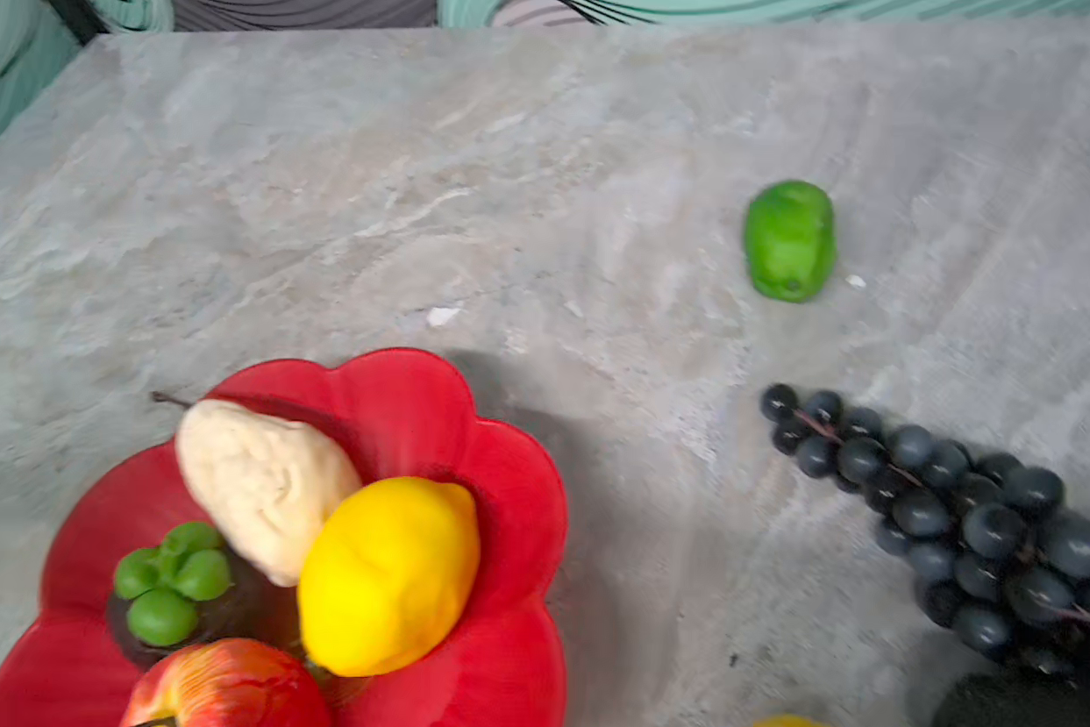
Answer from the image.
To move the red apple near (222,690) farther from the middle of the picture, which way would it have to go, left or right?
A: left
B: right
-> A
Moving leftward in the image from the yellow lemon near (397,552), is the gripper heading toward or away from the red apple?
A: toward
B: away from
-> A
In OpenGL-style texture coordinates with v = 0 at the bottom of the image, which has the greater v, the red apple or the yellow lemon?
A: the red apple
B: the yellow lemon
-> B
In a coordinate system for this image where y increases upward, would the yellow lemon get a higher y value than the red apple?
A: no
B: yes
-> B
